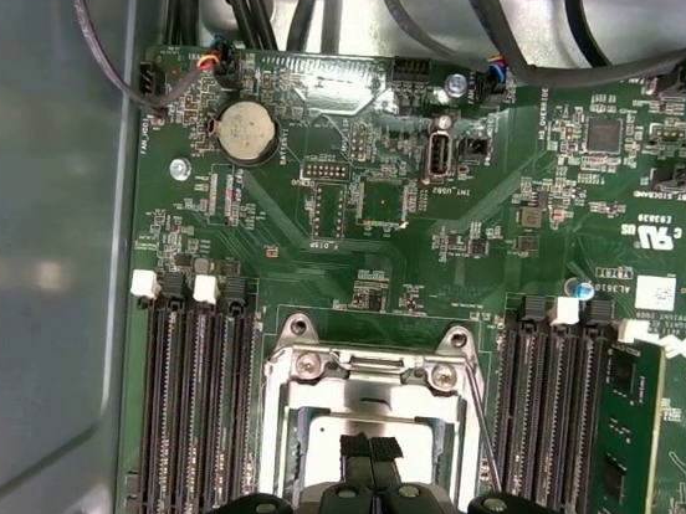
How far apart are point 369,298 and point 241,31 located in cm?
11.1

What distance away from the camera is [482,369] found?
0.561 ft

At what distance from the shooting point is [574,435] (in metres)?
0.17

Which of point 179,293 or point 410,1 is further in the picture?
point 410,1

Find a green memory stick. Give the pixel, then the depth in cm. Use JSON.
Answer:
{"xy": [621, 443], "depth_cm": 15.1}

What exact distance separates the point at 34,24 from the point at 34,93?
0.02 m

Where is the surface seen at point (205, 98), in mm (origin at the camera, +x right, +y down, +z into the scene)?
(-49, -56, 175)

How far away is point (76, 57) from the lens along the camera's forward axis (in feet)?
0.46

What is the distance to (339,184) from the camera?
17.3 centimetres

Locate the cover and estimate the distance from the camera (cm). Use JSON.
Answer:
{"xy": [365, 381], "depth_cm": 16.6}

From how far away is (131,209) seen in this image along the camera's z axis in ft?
0.58

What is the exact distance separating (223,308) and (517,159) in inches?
4.49

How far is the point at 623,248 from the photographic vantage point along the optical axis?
16.9 cm

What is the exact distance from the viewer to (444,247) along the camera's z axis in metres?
0.17

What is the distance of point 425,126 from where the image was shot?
6.76 inches

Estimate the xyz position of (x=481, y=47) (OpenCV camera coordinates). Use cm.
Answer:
(5.2, -7.8, 18.4)

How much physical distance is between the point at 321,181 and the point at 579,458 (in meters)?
0.13
